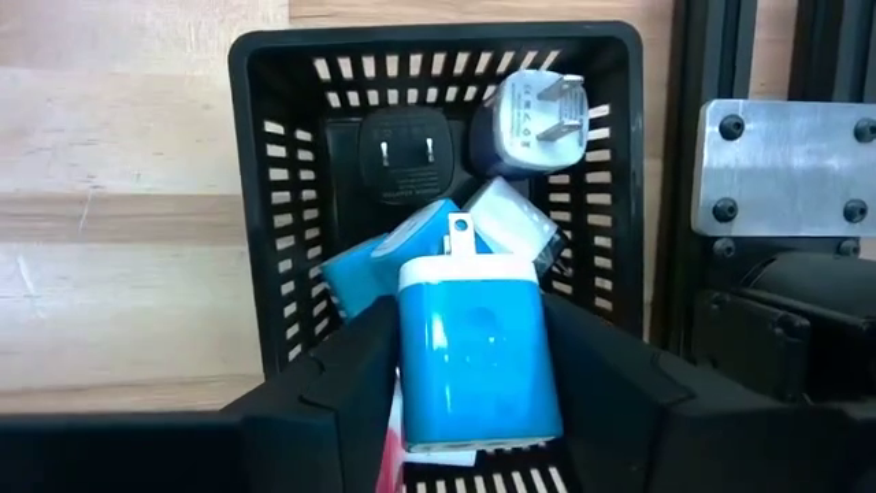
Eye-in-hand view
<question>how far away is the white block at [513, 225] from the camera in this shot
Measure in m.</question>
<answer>0.151 meters</answer>
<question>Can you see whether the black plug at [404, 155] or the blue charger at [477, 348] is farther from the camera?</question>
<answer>the black plug</answer>
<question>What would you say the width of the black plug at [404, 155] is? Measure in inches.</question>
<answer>1.3 inches</answer>
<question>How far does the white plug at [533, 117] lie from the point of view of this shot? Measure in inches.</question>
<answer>5.5 inches</answer>
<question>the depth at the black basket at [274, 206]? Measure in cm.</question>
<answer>13.2 centimeters</answer>
